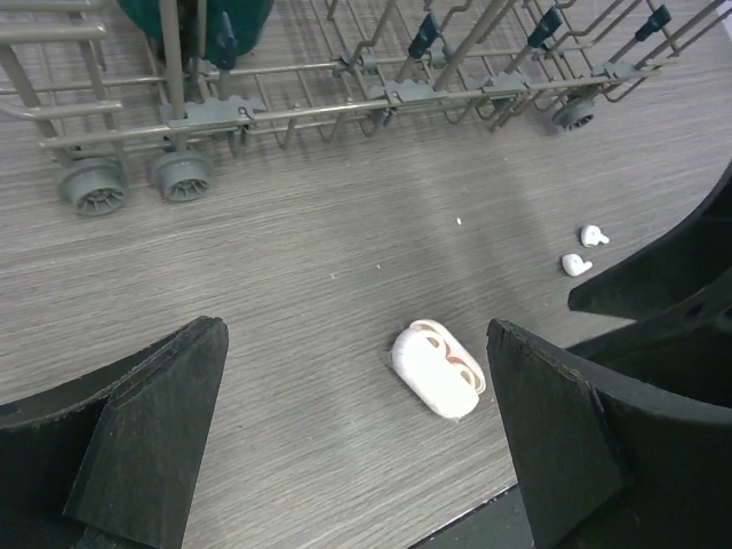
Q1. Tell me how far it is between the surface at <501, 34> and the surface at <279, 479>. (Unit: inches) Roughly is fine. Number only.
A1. 16

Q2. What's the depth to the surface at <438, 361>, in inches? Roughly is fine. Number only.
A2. 11

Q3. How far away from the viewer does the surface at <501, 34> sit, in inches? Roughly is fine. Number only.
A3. 16

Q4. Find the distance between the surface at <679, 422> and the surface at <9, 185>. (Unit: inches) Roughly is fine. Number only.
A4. 12

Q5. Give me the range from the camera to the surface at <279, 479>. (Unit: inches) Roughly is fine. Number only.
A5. 10

